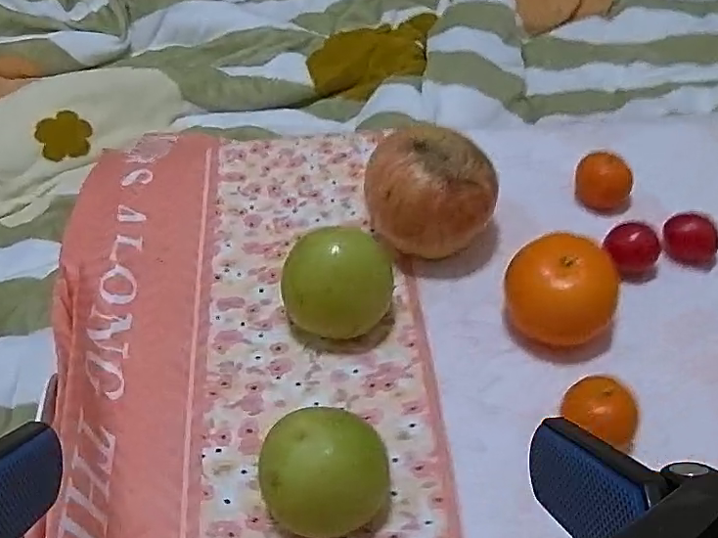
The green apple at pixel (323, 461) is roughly 50 mm across.
